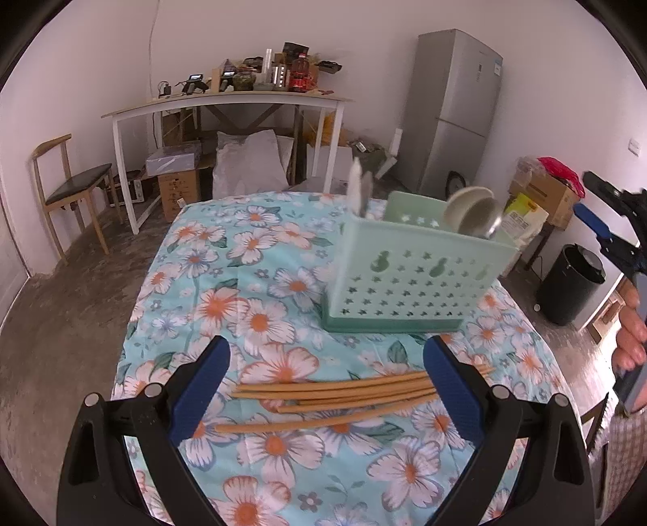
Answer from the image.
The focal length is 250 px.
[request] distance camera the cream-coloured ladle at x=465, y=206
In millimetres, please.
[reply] 198 mm
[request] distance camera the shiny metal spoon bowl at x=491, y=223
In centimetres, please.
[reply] 19.1 cm
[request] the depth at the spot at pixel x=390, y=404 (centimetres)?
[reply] 20.1 cm
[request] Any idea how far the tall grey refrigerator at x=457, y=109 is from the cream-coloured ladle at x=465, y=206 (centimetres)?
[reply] 201.5 cm
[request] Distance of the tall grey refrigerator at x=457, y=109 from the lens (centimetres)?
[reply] 146.6 cm
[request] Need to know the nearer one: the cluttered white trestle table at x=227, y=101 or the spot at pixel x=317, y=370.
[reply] The spot at pixel x=317, y=370
